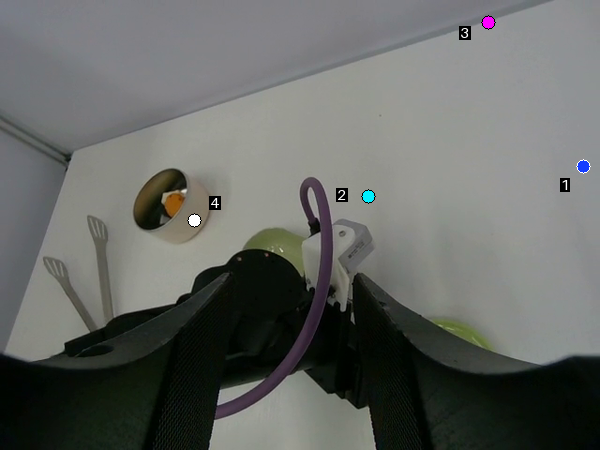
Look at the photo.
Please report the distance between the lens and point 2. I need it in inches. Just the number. 20.2
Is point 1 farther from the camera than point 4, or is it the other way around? point 4
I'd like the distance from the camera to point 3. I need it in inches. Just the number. 21.6
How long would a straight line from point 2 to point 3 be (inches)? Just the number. 13.0
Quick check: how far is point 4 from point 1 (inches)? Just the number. 20.8
